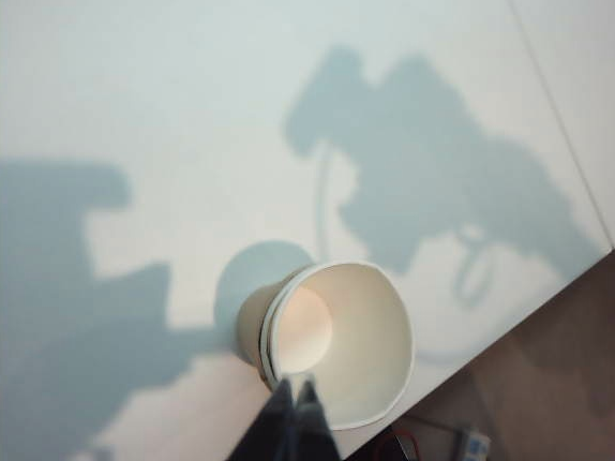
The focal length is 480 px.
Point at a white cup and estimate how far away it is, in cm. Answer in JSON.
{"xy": [331, 322], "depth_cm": 31.1}
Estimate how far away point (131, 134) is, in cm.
30.4
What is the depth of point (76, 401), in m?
0.28
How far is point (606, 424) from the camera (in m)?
1.46
